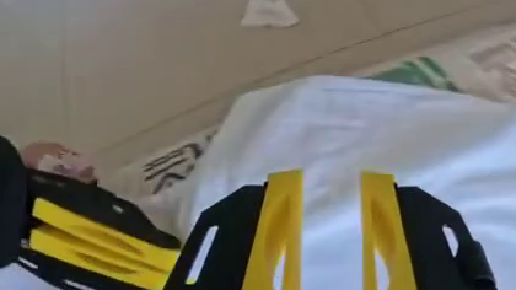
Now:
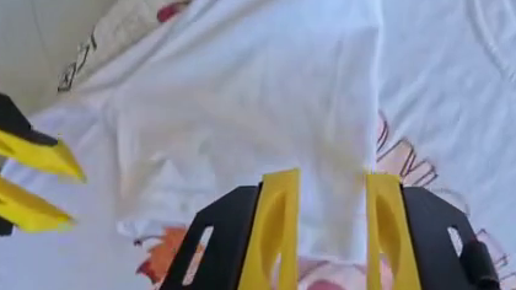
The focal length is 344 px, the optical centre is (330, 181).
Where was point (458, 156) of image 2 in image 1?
out of view
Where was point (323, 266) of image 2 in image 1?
out of view
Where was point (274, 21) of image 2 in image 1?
hidden
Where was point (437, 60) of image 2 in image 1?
out of view
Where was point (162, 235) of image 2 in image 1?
out of view
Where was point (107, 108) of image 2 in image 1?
hidden
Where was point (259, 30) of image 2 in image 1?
hidden
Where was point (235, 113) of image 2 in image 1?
out of view
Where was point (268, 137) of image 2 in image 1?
out of view
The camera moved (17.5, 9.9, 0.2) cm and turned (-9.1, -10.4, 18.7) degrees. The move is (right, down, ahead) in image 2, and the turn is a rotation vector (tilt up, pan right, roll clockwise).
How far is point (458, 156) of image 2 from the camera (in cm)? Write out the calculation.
In image 1: out of view, so can't triangulate
Depth ≈ 17.5 cm
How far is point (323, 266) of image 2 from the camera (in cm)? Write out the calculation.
In image 1: out of view, so can't triangulate
Depth ≈ 19.1 cm
